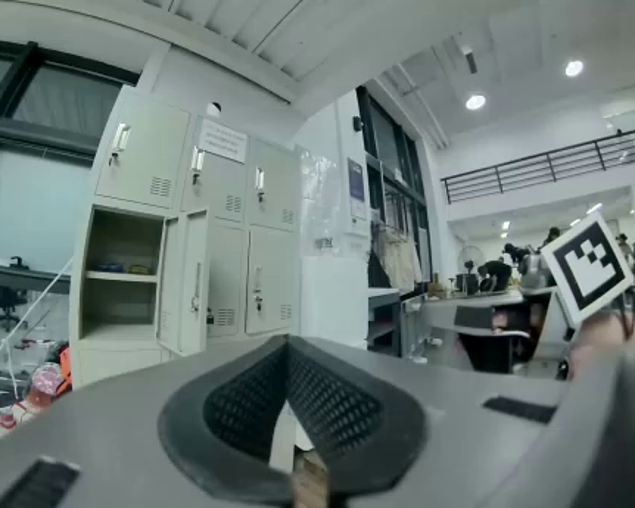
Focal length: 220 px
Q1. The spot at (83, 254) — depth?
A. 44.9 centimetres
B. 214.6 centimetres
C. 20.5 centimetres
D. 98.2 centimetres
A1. A.

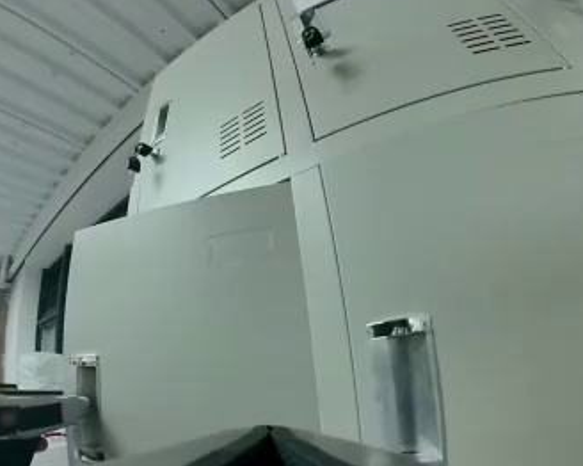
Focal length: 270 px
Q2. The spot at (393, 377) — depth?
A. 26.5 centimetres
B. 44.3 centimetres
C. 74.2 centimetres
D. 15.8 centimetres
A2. D.

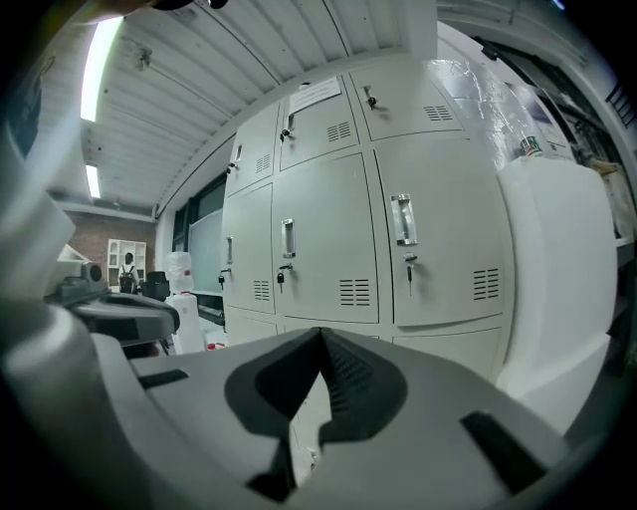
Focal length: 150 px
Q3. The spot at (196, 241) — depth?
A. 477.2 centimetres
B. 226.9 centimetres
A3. B.

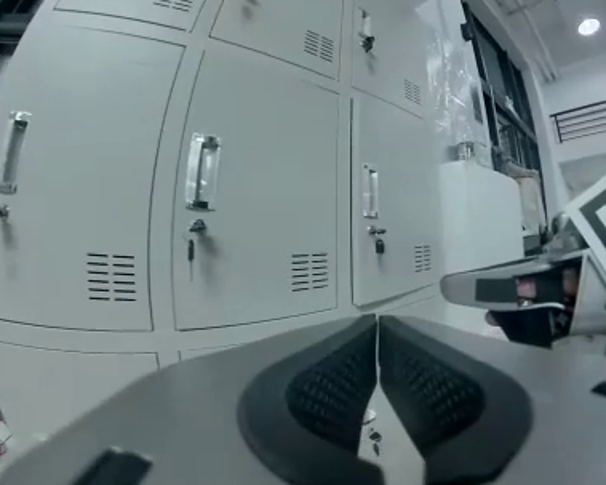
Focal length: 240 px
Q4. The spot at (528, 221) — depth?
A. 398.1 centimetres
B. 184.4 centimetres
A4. B.

